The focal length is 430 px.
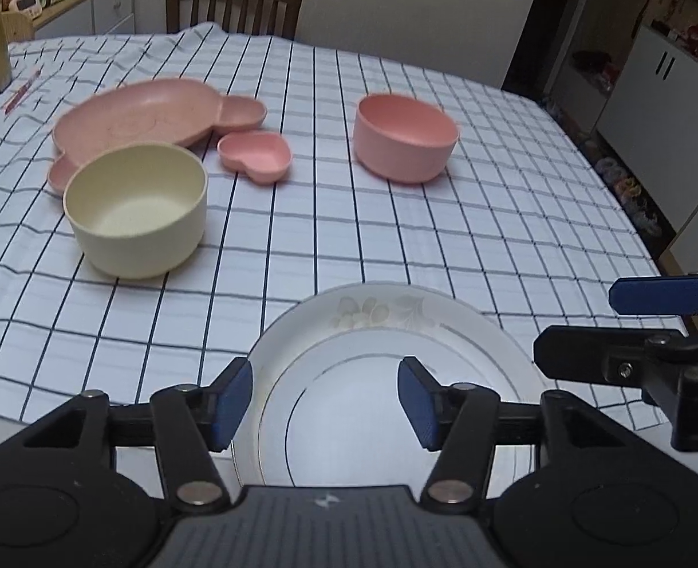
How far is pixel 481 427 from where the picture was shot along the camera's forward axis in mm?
82

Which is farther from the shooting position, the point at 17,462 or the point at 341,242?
the point at 341,242

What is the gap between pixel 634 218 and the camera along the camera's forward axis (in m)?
2.053

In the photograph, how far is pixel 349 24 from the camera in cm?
119.0

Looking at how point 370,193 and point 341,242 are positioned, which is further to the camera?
point 370,193

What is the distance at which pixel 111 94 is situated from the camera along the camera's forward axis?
41.3cm

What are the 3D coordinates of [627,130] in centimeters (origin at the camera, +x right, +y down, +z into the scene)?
(169.6, -89.3, 206.4)

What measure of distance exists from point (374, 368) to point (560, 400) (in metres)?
0.200

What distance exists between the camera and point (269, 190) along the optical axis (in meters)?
0.395

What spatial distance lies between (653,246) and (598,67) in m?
1.399

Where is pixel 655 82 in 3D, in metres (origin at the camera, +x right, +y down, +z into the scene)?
(1.767, -1.100, 1.763)

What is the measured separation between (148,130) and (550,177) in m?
0.517

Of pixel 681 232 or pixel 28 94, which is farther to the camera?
pixel 681 232

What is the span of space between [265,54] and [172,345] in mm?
534

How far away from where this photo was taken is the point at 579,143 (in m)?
2.402

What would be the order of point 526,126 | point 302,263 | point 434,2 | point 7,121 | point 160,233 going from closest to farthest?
point 160,233 < point 302,263 < point 7,121 < point 526,126 < point 434,2

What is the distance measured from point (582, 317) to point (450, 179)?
0.695 ft

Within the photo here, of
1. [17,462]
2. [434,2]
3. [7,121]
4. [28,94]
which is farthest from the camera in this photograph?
[434,2]

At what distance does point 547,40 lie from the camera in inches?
104.14

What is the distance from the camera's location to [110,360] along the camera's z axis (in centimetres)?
25.3

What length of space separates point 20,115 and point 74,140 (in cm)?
15.5

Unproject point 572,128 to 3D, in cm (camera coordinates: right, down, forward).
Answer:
(154.6, -103.7, 251.0)

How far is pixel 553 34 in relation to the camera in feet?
8.517
